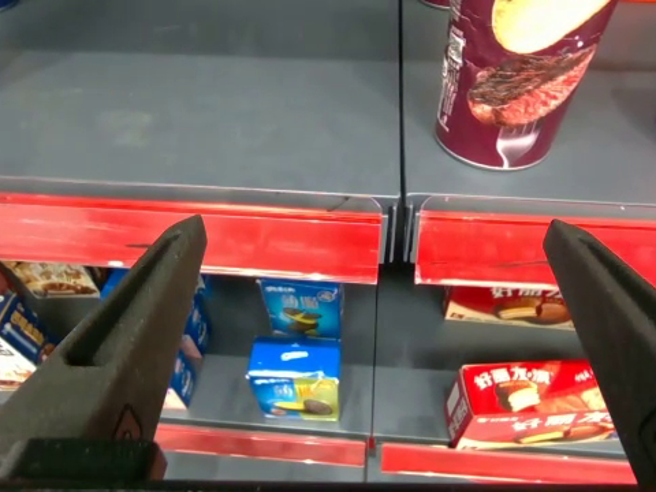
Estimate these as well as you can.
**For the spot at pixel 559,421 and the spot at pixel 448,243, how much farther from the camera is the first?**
~23.8 cm

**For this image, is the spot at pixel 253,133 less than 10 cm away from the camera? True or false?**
false

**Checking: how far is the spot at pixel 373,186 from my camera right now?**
~23.5 cm

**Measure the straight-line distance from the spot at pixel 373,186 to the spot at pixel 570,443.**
~46.1 cm

